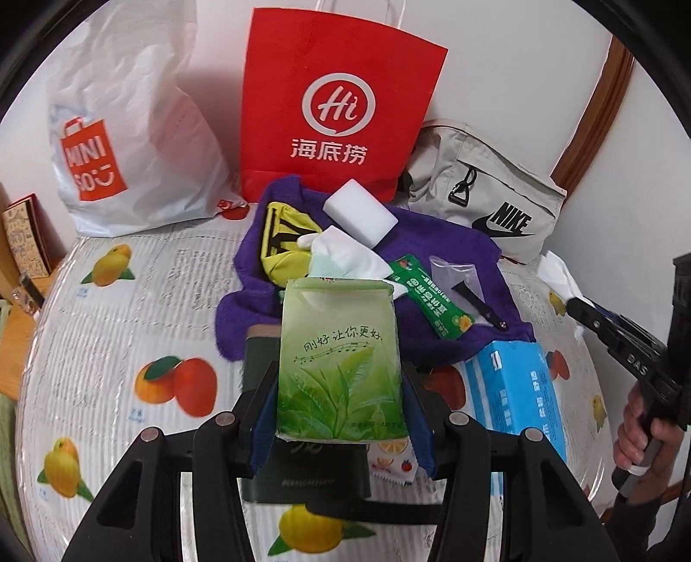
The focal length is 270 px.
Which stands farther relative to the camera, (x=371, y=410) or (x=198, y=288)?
(x=198, y=288)

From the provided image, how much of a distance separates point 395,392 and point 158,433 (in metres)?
0.089

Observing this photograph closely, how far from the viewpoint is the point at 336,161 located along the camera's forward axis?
12.32 inches

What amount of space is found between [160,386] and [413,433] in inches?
8.42

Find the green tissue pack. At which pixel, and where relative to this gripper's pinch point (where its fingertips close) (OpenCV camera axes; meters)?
[339, 359], offset (0.000, -0.012, -0.029)

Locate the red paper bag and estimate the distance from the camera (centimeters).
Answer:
[340,108], 25.1 centimeters

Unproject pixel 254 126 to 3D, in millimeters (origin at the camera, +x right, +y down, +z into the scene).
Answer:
(-104, -208, 257)

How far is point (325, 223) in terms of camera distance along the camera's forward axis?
33.9cm

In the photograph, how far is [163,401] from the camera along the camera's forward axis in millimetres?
180

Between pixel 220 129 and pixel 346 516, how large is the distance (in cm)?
50.1

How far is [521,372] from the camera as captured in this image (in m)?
0.211

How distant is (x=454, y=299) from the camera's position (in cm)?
31.4

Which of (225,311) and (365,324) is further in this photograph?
(225,311)

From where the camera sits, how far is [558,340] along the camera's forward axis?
34.4cm

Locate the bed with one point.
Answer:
(108, 311)

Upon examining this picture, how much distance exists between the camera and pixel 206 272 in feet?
0.868

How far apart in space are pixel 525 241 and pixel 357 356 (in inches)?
18.07

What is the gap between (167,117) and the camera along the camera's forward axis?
168mm

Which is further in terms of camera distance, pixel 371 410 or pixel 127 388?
pixel 127 388

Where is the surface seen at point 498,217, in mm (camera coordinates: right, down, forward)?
(253, -133, 359)
